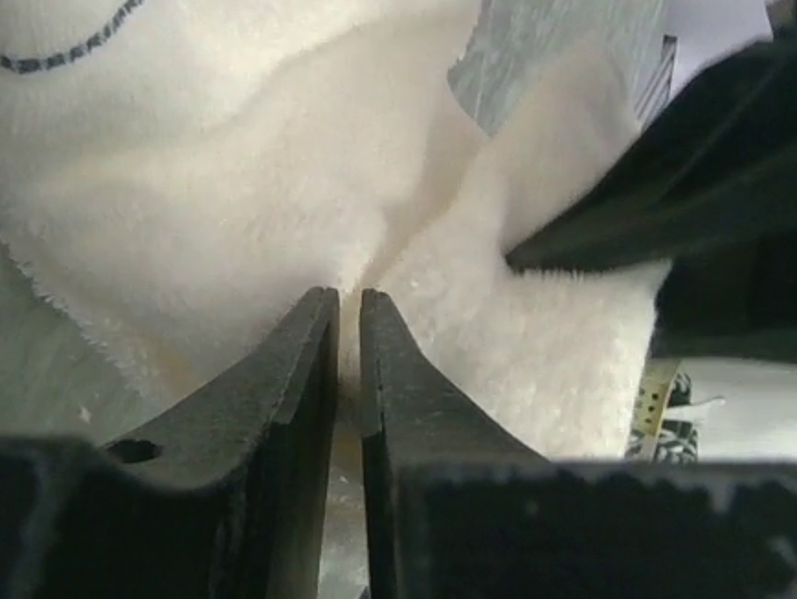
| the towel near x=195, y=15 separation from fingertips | 0.062 m |
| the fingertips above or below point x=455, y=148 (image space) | below |
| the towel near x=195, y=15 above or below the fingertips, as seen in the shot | above |
